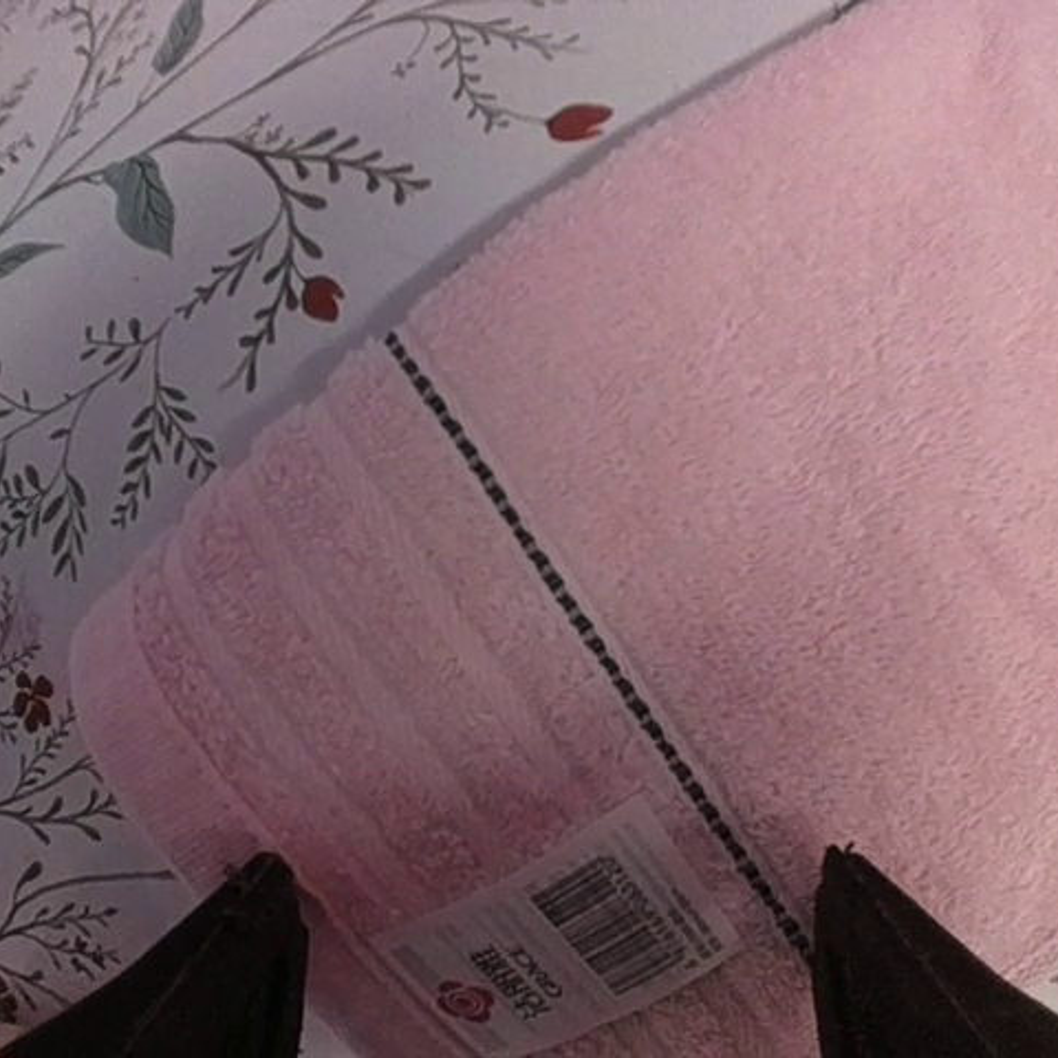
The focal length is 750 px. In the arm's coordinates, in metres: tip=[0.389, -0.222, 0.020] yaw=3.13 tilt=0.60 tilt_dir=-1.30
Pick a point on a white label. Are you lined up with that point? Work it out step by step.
White label: at (609, 924)
Spot straight below the gripper: (558, 896)
Gap right in the image ≈ 0.007 m
Gap up in the image ≈ -0.005 m
Image right, in the arm's axes = (cos(yaw), sin(yaw)) = (cos(3.13), sin(3.13)) = (-1.000, 0.012)
Image up, in the arm's axes = (-sin(yaw), cos(yaw)) = (-0.012, -1.000)
Move = gap right × image right + gap up × image up = 0.007 × (-1.000, 0.012) + (-0.005) × (-0.012, -1.000) = (-0.007, 0.005) m
Goal = tip + move = (0.389, -0.222) + (-0.007, 0.005) = (0.382, -0.217) m
Distance to move = √((-0.007)² + 0.005²) = 0.009 m
Lined up (within 0.02 m)? 0.009 < 0.02, so yes
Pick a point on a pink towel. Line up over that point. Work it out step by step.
Pink towel: at (818, 468)
Spot straight below the gripper: (558, 896)
Gap right in the image ≈ 0.037 m
Gap up in the image ≈ 0.061 m
Image right, in the arm's axes = (cos(yaw), sin(yaw)) = (cos(3.13), sin(3.13)) = (-1.000, 0.012)
Image up, in the arm's axes = (-sin(yaw), cos(yaw)) = (-0.012, -1.000)
Move = gap right × image right + gap up × image up = 0.037 × (-1.000, 0.012) + 0.061 × (-0.012, -1.000) = (-0.038, -0.061) m
Goal = tip + move = (0.389, -0.222) + (-0.038, -0.061) = (0.351, -0.283) m
Distance to move = √((-0.038)² + (-0.061)²) = 0.072 m
Lined up before moving (within 0.02 m)? 0.072 ≥ 0.02, so no
